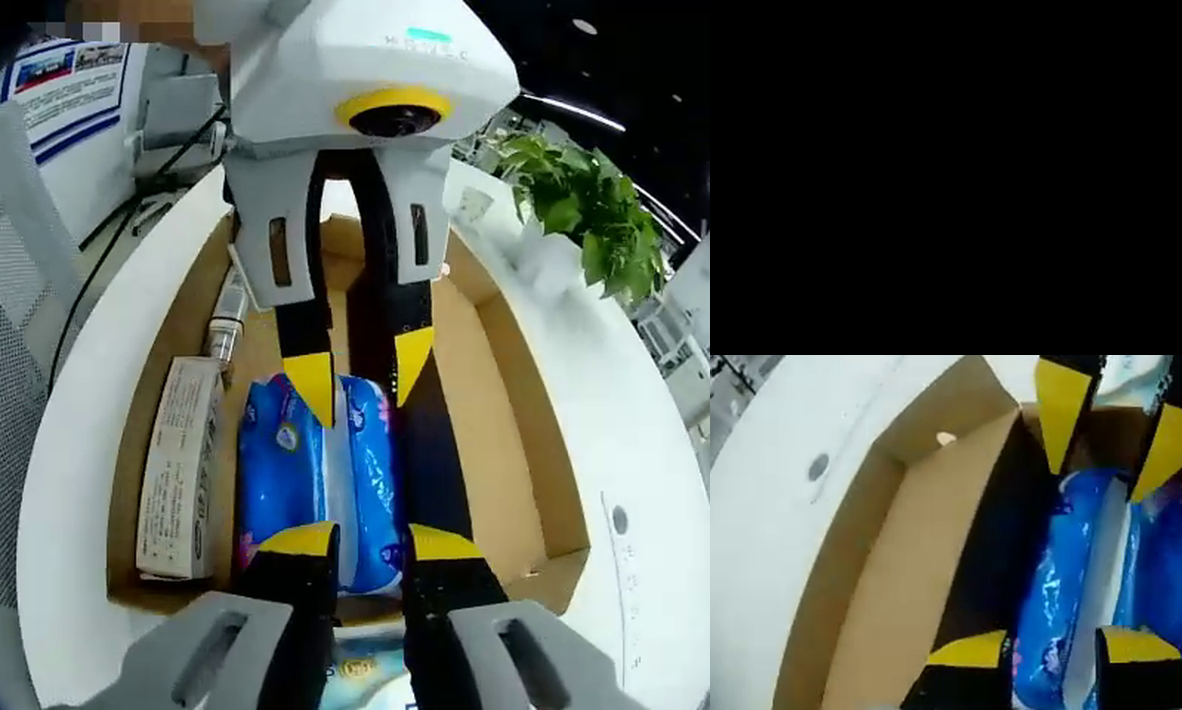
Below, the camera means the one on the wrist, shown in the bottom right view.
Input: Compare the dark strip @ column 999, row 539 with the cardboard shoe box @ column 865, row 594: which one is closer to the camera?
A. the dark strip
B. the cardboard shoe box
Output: A. the dark strip
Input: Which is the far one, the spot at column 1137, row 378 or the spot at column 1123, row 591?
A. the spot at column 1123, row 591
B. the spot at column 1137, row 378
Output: B. the spot at column 1137, row 378
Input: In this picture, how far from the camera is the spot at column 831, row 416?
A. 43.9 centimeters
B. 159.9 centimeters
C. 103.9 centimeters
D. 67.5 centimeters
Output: A. 43.9 centimeters
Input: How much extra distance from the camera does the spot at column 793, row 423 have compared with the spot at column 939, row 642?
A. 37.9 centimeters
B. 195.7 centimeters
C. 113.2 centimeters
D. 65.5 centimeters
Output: A. 37.9 centimeters
